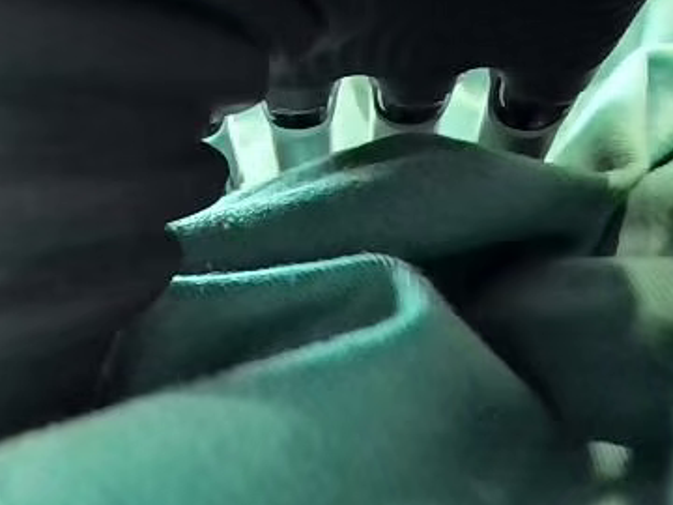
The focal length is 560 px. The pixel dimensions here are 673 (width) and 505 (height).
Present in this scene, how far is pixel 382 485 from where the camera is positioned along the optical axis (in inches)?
2.46

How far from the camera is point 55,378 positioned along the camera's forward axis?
0.07 m

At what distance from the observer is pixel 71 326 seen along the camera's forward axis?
0.06 meters

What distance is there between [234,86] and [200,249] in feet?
0.08

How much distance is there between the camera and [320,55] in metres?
0.08

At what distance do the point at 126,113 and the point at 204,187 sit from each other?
0.046 ft

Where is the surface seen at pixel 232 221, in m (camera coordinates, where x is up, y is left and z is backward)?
(0.004, 0.014, -0.077)

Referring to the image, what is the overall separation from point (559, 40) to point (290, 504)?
2.82 inches

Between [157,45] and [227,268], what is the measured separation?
33 mm

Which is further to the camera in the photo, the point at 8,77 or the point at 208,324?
the point at 208,324

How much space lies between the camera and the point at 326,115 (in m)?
0.12

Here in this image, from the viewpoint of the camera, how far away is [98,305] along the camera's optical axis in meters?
0.06

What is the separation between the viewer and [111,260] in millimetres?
62

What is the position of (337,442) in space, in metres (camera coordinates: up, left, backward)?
(-0.021, 0.000, -0.062)

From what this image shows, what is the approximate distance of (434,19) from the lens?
76 millimetres

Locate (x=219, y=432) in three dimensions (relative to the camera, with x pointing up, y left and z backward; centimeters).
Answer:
(-2.0, 1.3, -6.0)

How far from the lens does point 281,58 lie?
6.7cm
